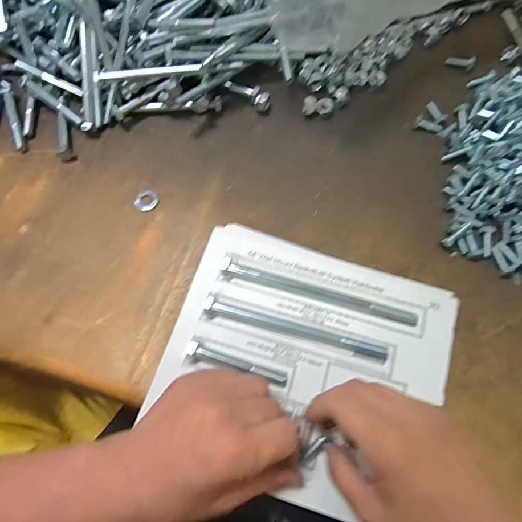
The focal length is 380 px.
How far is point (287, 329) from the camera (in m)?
0.31
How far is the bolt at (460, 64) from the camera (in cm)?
45.0
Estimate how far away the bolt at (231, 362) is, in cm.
30.8
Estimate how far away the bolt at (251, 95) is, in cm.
43.1
